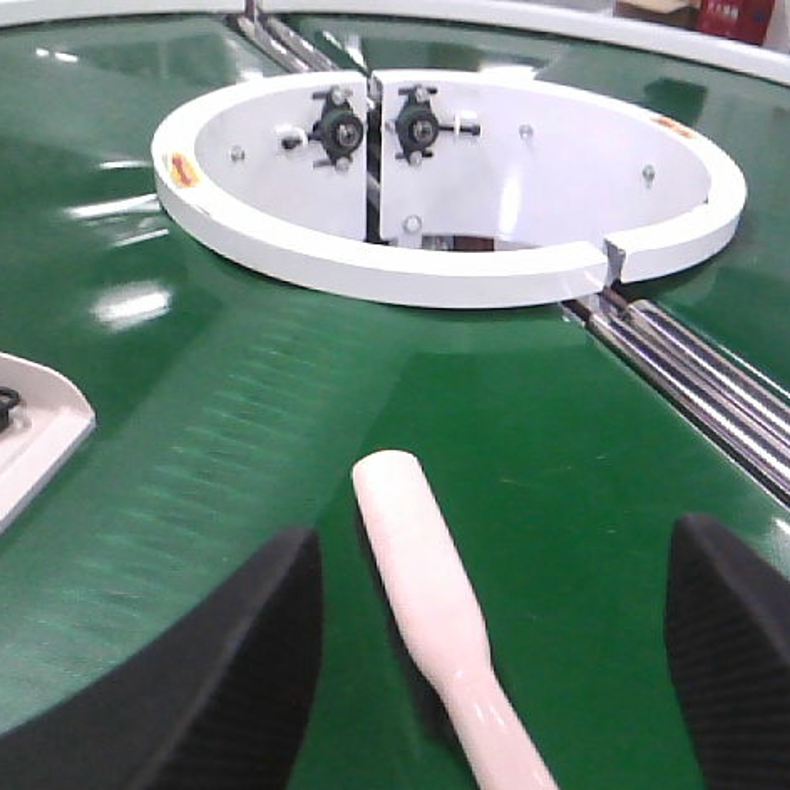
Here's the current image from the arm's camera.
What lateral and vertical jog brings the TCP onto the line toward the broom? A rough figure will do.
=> Left 0.03 metres, down 0.16 metres.
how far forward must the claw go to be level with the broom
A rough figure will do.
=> 0.22 metres.
